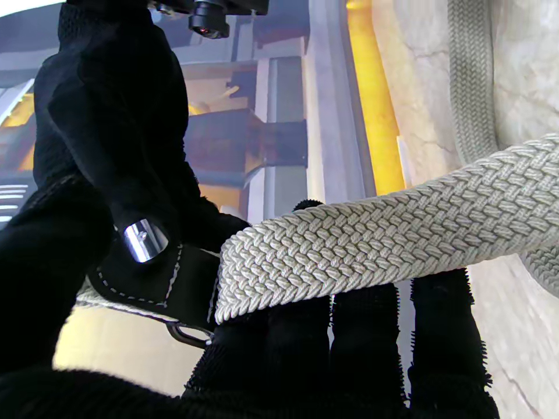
[request] Distance of the point at (367, 43) from camera < 0.4 m?
1) Yes 2) No
[reply] 2
[request] How much extra distance from the camera does the point at (246, 32) have compared with the point at (502, 363)?
1) 0.980 m 2) 3.499 m 3) 0.518 m 4) 1.851 m
[reply] 3
[request] distance from camera to the point at (71, 67)?
1) 0.074 m 2) 0.133 m
[reply] 2
